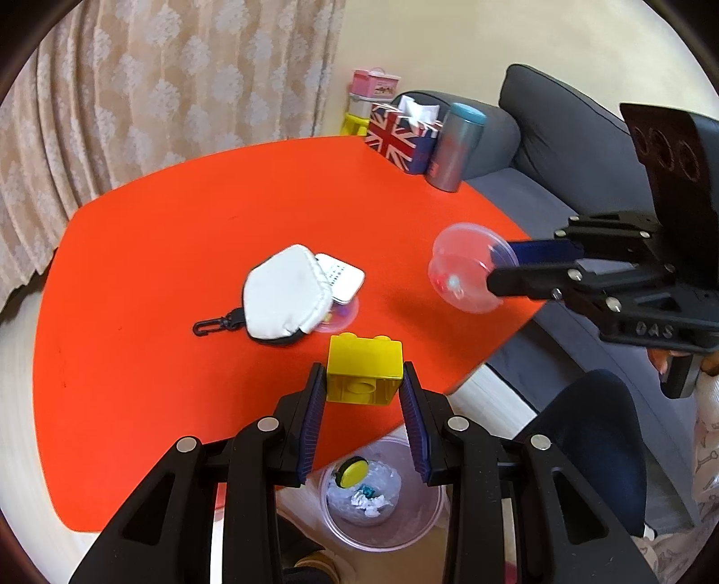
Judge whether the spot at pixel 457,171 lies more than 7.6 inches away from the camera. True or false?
True
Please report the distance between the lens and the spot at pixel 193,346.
Approximately 7.9 inches
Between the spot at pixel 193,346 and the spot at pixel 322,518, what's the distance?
Approximately 20.7 inches
